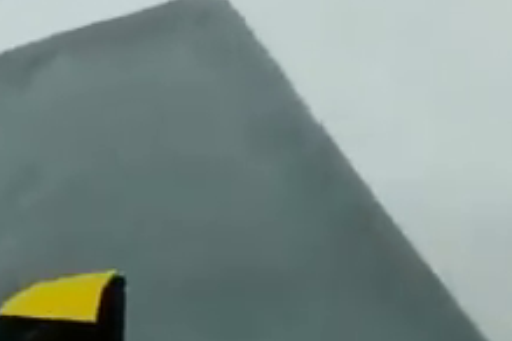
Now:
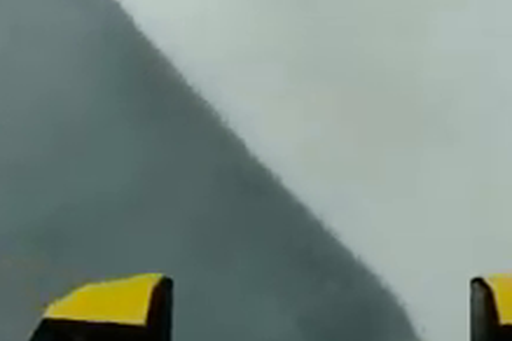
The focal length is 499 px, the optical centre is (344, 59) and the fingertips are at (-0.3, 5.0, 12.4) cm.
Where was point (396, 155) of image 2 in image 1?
out of view
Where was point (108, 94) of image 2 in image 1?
[262, 162]
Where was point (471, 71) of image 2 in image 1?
out of view
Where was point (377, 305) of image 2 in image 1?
out of view
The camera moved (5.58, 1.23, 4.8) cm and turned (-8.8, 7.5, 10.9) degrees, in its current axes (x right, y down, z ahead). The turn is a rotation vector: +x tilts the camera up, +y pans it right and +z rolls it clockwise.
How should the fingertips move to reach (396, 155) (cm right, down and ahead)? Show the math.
In image 1: out of view, so can't triangulate
Depth by eye ~ 20.9 cm
Right of the camera = (x - centre x) * depth / focal length = (396 - 344) * 20.9 / 499 = 2.2 cm
Down from the camera = (y - centre y) * depth / focal length = (155 - 59) * 20.9 / 499 = 4.0 cm
Offset = (right, down, depth) - fingertips = (2.2, 4.0, 20.9) - (-0.3, 5.0, 12.4) = (2.5, -1.0, 8.5) cm
Between the fingers? no
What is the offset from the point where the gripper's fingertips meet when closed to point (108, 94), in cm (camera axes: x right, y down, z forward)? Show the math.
In image 1: (262, 162)
Lens distortion: too large to triangulate
Depth by eye ~ 22.5 cm
Right of the camera ~ -11.6 cm
Down from the camera ~ 1.7 cm
Offset = (right, down, depth) - fingertips = (-11.6, 1.7, 22.5) - (-0.3, 5.0, 12.4) = (-11.3, -3.3, 10.1) cm
Between the fingers? no
